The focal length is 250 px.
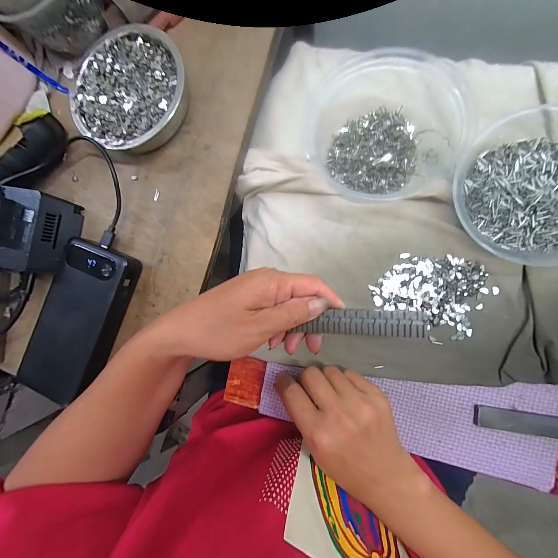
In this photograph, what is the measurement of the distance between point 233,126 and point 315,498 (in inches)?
13.37

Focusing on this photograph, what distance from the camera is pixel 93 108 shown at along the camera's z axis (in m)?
0.246

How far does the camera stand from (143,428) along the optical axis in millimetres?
197

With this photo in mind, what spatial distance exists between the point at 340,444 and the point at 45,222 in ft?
1.047

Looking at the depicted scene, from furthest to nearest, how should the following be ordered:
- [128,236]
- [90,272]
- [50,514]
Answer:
1. [128,236]
2. [90,272]
3. [50,514]

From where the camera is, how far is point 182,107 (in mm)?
256

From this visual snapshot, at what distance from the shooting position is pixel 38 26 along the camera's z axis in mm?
245

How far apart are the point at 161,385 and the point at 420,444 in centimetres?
24.0

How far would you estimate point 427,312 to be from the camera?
0.766 ft

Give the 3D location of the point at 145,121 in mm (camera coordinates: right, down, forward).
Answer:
(-131, -154, 242)

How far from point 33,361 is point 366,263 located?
343mm

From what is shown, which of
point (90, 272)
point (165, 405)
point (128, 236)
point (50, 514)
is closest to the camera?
point (50, 514)

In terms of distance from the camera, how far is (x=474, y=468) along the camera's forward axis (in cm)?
22.5

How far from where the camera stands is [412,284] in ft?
0.778

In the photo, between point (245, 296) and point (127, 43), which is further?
point (127, 43)

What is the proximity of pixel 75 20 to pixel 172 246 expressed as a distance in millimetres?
244

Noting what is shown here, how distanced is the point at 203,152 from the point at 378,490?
1.102 feet

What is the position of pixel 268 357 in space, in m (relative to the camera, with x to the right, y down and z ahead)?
(-0.011, 0.082, 0.257)

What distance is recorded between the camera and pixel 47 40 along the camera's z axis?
0.845 feet

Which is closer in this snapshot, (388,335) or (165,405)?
(165,405)

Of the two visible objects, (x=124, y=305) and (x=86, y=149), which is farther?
(x=86, y=149)

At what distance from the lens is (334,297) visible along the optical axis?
18.7cm

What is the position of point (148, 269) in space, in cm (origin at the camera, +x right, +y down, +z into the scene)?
(-13.4, -1.0, 25.4)
